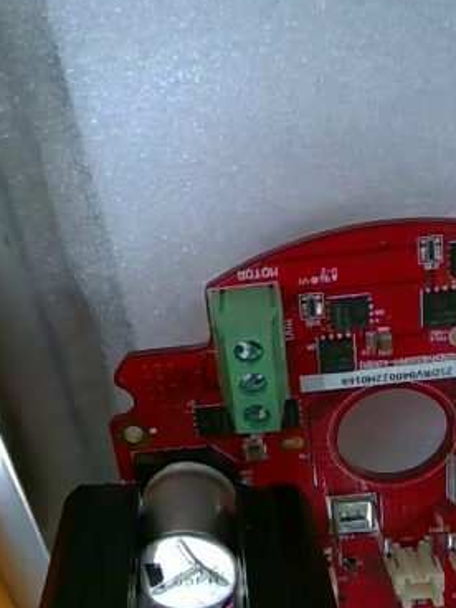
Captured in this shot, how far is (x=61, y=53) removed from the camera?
0.304 ft

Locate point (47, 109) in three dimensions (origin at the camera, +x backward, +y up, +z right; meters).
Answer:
(-0.097, 0.030, -0.028)

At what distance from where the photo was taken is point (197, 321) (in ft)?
0.393

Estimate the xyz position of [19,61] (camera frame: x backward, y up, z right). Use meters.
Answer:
(-0.093, 0.036, -0.032)

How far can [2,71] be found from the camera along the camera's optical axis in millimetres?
93

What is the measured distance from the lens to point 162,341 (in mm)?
122

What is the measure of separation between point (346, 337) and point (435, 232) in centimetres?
2.3

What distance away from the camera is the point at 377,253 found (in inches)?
4.38

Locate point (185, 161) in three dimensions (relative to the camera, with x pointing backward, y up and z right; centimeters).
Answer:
(-10.4, 2.3, -0.7)

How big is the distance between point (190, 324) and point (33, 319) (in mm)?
29

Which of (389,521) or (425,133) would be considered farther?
(389,521)

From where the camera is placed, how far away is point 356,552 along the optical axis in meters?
0.131

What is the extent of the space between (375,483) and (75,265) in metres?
0.066

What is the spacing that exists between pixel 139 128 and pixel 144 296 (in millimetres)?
31

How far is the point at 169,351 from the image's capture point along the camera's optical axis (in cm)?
12.0

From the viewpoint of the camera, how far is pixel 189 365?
11.9 cm

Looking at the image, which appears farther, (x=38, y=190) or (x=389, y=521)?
(x=389, y=521)

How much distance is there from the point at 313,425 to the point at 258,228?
0.116 ft

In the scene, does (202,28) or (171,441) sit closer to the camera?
(202,28)

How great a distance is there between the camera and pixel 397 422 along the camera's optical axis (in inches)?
4.69

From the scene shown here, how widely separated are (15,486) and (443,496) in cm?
8.0
